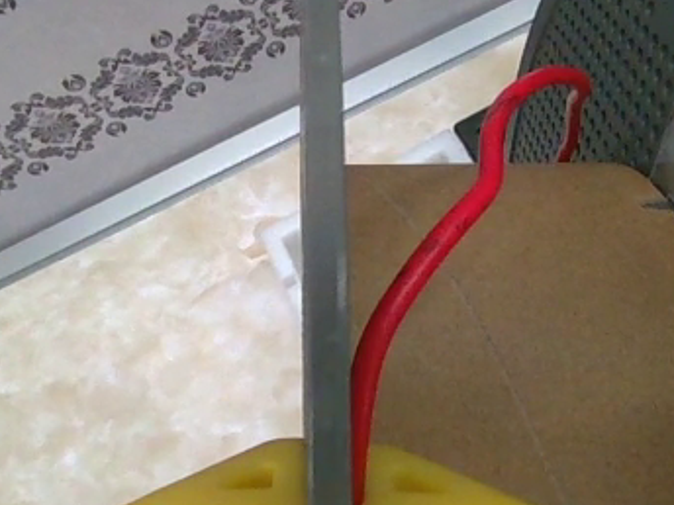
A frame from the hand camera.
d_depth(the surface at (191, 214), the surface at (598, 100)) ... 37 centimeters
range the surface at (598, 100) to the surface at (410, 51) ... 42 centimeters
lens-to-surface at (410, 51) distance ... 56 centimeters
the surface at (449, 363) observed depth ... 11 centimeters
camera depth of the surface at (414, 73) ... 55 centimeters
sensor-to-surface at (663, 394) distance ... 11 centimeters
